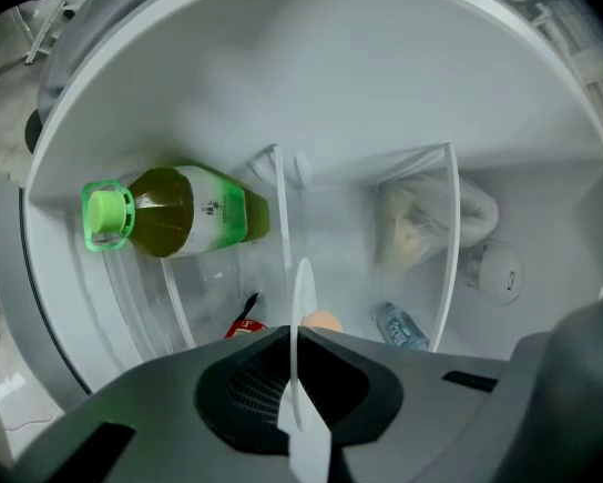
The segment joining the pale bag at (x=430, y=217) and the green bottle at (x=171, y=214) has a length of 0.414 metres.
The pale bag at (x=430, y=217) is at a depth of 0.296 metres.
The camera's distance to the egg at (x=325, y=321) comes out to 0.140 metres.
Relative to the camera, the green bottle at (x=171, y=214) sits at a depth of 0.112 metres.
